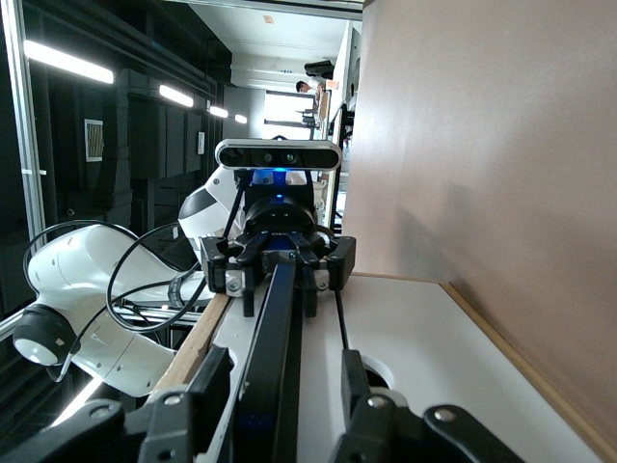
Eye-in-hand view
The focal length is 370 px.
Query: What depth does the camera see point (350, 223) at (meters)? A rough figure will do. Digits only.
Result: 1.15
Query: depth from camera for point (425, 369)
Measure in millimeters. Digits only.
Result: 209
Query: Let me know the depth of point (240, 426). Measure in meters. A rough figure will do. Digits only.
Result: 0.12
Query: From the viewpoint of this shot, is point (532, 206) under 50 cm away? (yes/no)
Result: Yes
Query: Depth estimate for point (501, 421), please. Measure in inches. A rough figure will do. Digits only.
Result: 7
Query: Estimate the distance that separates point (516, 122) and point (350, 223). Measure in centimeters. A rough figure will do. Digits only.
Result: 88
